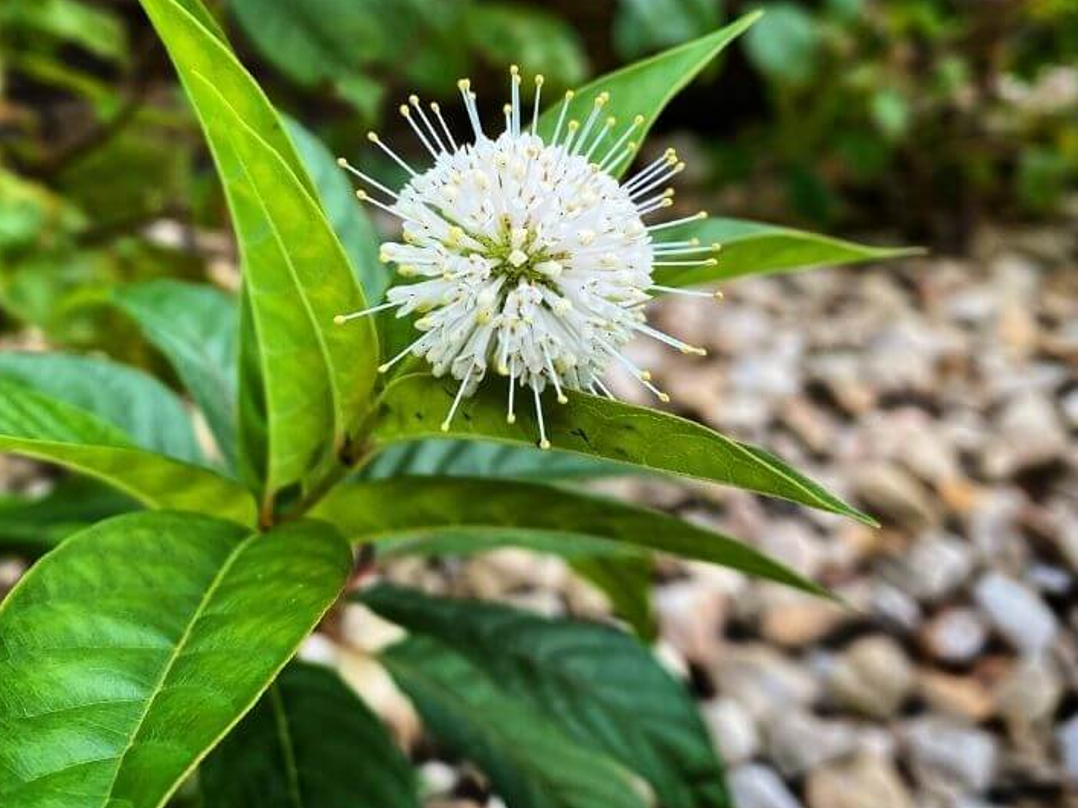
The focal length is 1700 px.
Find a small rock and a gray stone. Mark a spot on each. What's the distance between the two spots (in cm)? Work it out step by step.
Small rock: pixel (763, 680), depth ≈ 41.5 cm
Gray stone: pixel (950, 753), depth ≈ 39.7 cm
Gap across the image ≈ 4.3 cm
Depth gap = 41.5 − 39.7 = 1.8 cm
Straight-line distance = √(gap across the image² + depth gap²) = √(4.3² + 1.8²) = 4.7 cm
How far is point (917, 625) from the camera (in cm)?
44.1
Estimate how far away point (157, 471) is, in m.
0.27
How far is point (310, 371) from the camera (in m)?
0.27
